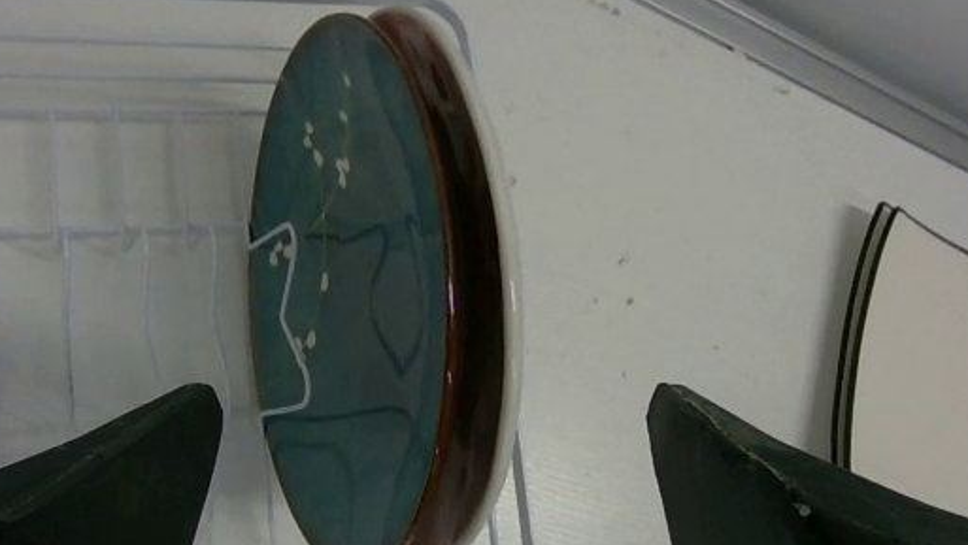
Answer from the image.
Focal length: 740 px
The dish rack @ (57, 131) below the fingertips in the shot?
Nope.
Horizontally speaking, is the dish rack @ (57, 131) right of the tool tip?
Nope.
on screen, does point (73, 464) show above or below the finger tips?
Below.
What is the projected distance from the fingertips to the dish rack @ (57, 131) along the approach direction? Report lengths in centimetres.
~22.8 centimetres.
